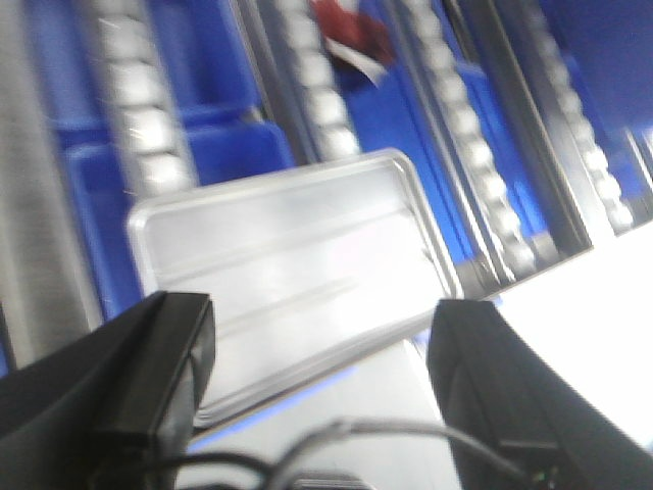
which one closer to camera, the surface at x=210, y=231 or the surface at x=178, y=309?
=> I'd say the surface at x=178, y=309.
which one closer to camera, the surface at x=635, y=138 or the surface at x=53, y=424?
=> I'd say the surface at x=53, y=424.
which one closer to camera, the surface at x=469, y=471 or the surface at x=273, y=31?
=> I'd say the surface at x=469, y=471.
